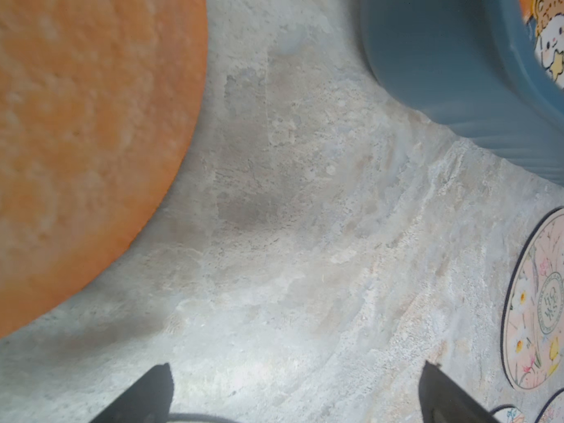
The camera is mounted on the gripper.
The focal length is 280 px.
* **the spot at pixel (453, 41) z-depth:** 3.5 in
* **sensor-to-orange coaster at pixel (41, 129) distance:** 3.4 in
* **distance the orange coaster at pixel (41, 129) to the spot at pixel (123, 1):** 1.8 in
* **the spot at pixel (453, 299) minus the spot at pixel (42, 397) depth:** 3.6 in
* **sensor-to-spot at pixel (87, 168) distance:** 3.6 in
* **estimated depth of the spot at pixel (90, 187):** 3.7 in
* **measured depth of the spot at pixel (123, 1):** 3.6 in
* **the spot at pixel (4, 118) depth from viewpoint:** 3.3 in
